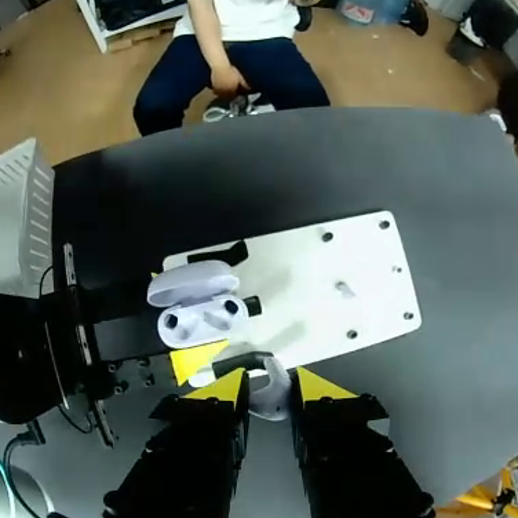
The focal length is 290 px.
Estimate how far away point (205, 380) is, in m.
0.31
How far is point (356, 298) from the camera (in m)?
0.34
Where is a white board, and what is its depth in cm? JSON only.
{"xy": [338, 296], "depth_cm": 34.2}
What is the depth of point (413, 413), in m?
0.33
